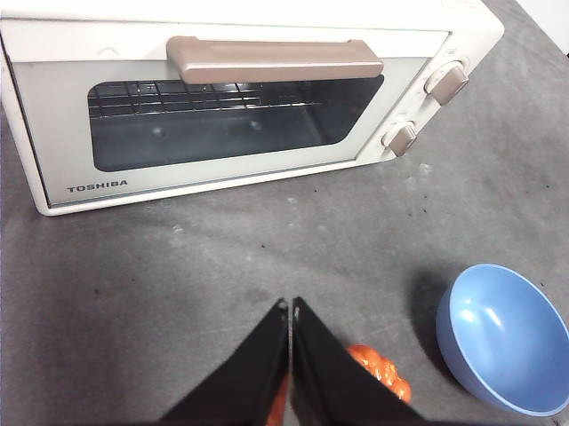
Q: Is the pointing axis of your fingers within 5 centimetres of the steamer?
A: no
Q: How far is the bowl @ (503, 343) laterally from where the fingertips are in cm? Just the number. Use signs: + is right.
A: 21.6
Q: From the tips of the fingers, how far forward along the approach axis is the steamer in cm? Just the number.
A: 34.3
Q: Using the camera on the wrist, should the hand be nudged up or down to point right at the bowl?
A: down
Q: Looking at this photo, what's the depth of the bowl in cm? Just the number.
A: 41.4
